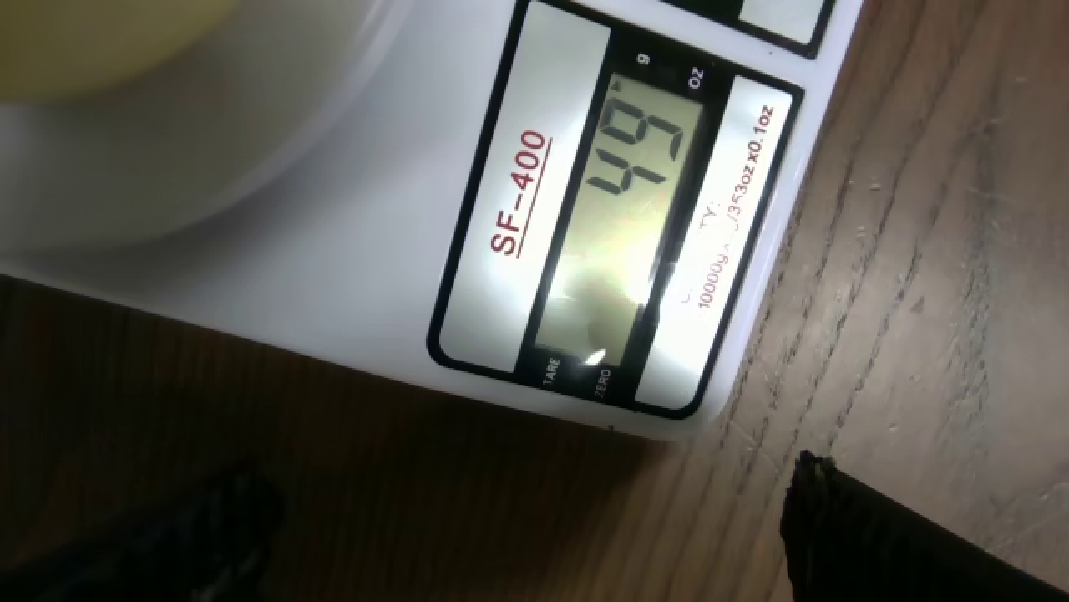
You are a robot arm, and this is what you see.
### how long the display at (647, 124) in real life
I make the display at (647, 124) about 2.0 in.

### Give the depth of the white scale at (506, 249) relative to the camera.
Depth: 3.9 in.

### Jaw opening for the display at (647, 124)?
0.7 in wide.

### depth check: the display at (647, 124) vs the pale-yellow bowl at (79, 44), which is farther
That would be the display.

